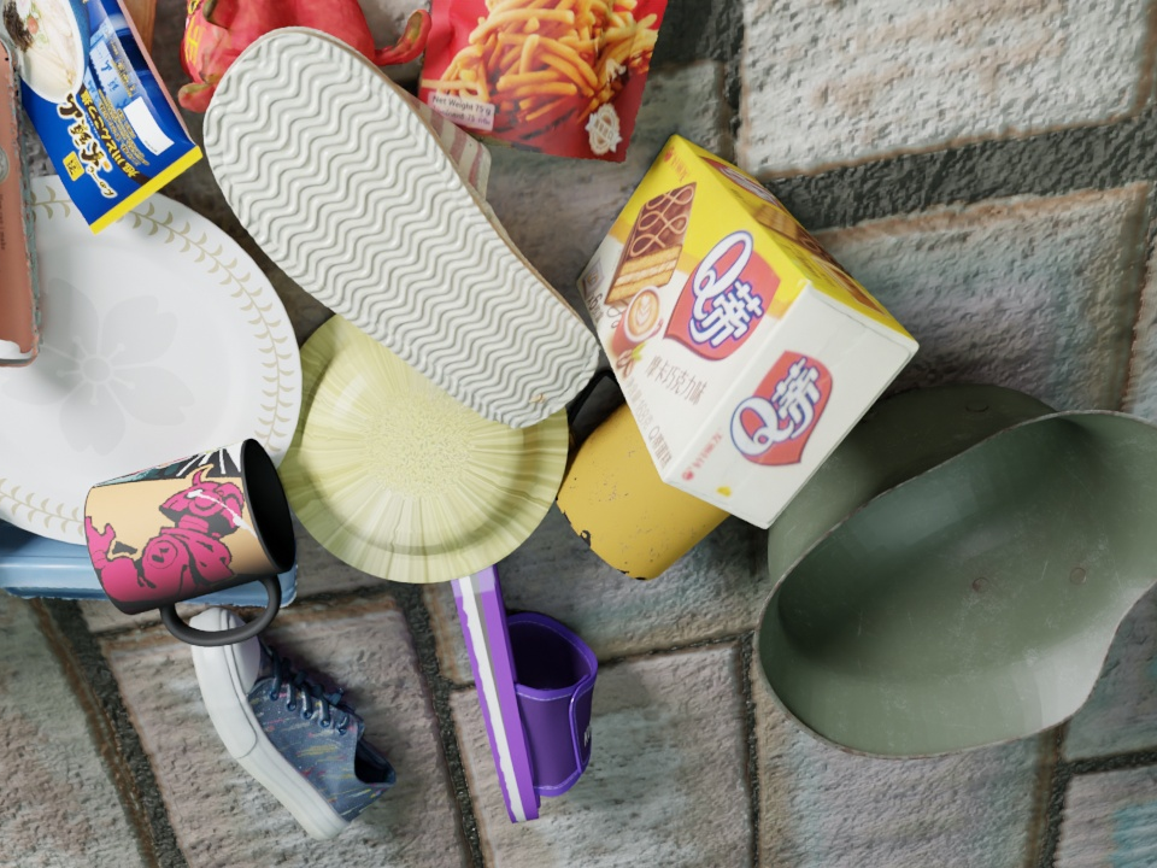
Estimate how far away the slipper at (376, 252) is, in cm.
58.7
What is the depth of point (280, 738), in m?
0.77
